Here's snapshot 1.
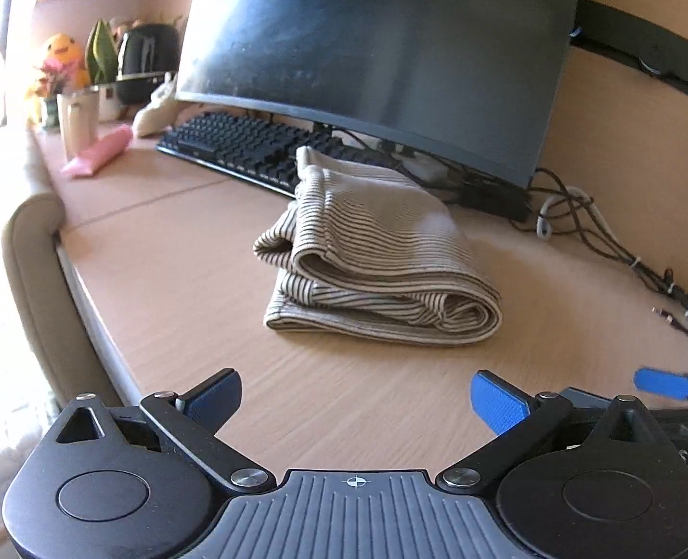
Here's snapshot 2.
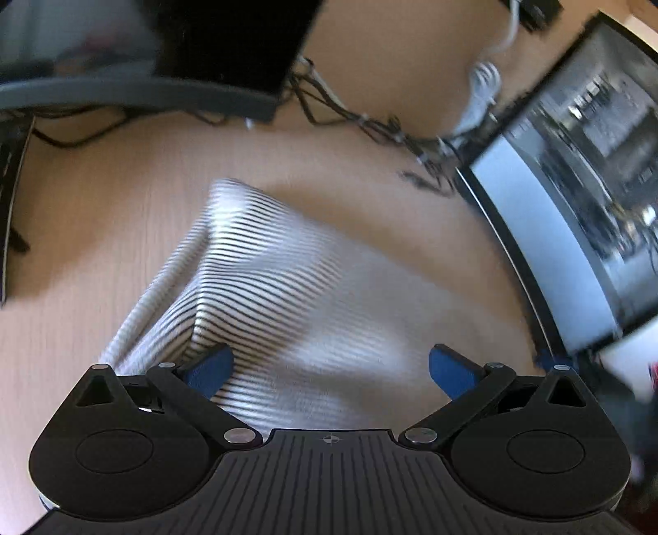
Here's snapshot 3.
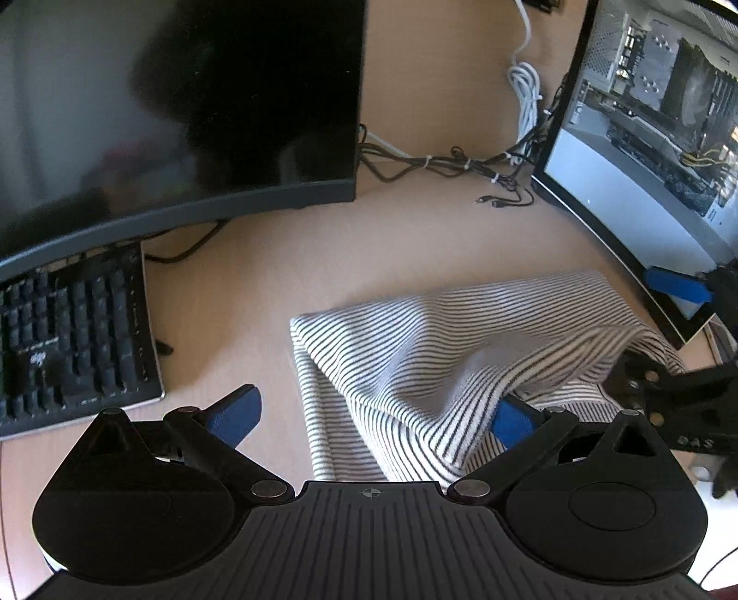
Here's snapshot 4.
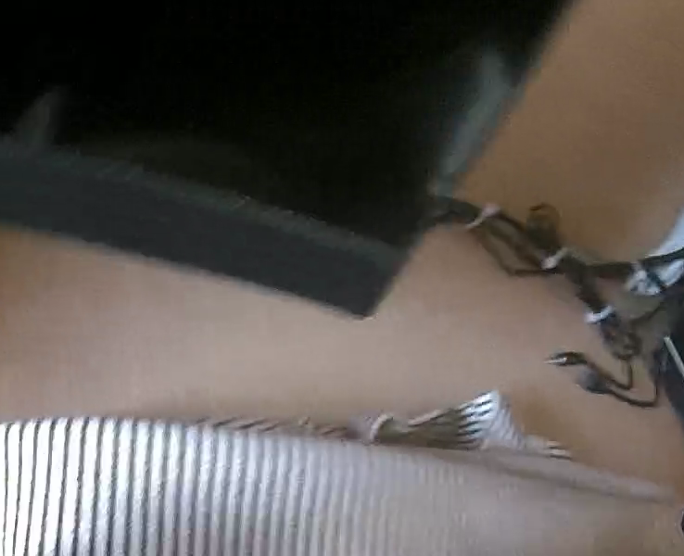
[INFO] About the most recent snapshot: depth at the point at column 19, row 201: 13 cm.
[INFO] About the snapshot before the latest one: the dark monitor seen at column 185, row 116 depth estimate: 17 cm.
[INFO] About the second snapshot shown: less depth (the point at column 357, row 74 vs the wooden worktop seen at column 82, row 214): The wooden worktop seen at column 82, row 214.
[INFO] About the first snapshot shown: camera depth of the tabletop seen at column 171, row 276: 29 cm.
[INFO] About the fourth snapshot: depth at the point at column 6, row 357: 21 cm.
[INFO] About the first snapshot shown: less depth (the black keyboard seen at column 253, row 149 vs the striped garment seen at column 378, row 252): The striped garment.
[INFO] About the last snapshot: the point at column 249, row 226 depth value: 15 cm.
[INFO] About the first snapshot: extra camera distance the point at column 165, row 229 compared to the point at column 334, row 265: 13 cm.
